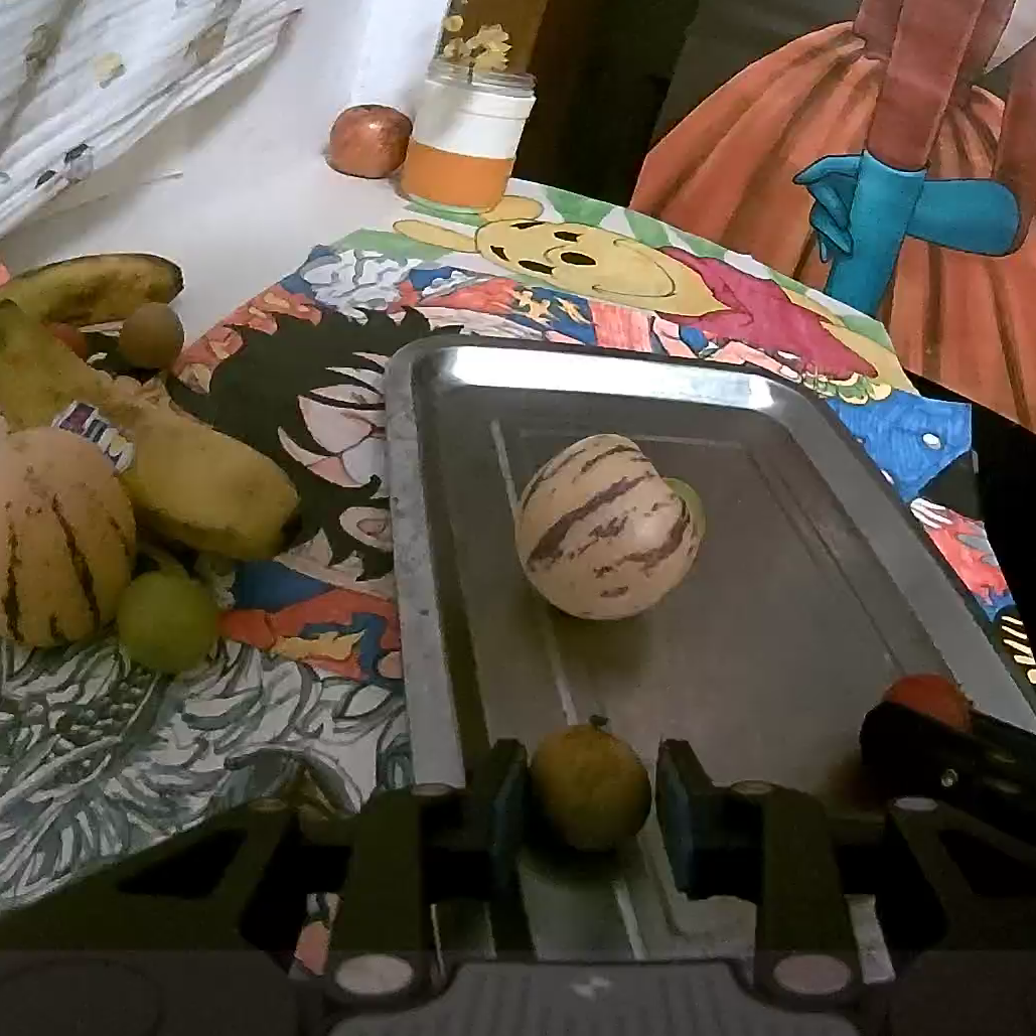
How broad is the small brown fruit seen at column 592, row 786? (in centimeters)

2.4 cm

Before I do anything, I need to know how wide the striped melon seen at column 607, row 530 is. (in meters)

0.049 m

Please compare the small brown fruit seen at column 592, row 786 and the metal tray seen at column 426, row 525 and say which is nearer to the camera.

the small brown fruit

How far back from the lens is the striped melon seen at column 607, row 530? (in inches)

7.5 in

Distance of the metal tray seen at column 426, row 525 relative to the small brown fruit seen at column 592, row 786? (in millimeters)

97 mm

